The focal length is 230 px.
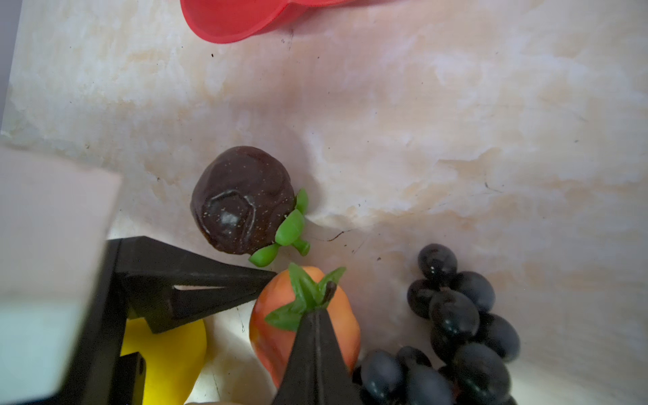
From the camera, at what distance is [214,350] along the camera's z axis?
184 millimetres

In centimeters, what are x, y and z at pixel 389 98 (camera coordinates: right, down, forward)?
(4.6, -5.6, 14.1)

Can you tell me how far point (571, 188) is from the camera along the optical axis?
10.7 cm

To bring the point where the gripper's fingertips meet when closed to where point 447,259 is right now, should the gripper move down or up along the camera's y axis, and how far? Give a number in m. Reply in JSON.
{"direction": "up", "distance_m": 0.021}

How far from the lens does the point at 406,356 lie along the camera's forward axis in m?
0.110

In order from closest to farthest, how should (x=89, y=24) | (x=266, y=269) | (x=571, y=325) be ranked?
(x=571, y=325) < (x=266, y=269) < (x=89, y=24)

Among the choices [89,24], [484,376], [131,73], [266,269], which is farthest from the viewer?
[89,24]

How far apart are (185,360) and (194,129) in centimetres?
16.8

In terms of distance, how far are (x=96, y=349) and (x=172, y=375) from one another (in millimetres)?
81

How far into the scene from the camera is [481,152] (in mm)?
122

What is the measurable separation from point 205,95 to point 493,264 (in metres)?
0.238

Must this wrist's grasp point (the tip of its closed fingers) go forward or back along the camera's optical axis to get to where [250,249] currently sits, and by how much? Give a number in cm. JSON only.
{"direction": "forward", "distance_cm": 3.1}

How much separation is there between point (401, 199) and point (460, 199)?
3.0cm

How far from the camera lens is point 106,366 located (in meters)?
0.087

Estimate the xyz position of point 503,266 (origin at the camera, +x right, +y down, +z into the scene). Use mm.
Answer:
(96, 34, 116)

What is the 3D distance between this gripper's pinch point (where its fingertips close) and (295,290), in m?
0.022

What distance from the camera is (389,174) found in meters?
0.139

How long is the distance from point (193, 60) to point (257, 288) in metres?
0.200

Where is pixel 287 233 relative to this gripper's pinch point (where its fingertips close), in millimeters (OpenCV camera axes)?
(-17, -31, 31)

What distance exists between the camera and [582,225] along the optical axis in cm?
10.5

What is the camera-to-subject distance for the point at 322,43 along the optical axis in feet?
0.527

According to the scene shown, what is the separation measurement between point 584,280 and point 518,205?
40 millimetres

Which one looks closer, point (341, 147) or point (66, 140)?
point (341, 147)

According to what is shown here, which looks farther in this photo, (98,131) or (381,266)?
(98,131)

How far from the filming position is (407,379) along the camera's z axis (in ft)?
0.313

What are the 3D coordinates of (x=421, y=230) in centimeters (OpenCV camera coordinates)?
(6.1, 1.9, 13.1)

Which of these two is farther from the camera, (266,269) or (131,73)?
(131,73)
